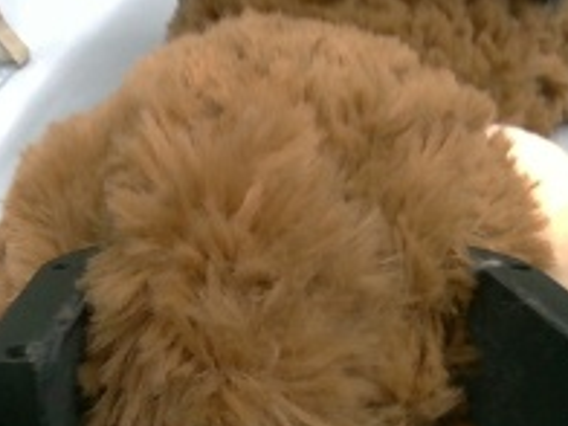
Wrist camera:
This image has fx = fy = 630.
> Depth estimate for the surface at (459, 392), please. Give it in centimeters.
8.9 cm
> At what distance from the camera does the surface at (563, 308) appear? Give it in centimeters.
7.8 cm
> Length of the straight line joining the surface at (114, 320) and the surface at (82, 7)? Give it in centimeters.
30.4 cm
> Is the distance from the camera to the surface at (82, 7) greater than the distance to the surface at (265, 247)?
yes
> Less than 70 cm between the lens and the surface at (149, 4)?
yes
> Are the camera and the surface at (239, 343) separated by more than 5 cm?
yes
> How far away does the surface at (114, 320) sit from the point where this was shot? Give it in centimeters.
7.8 cm
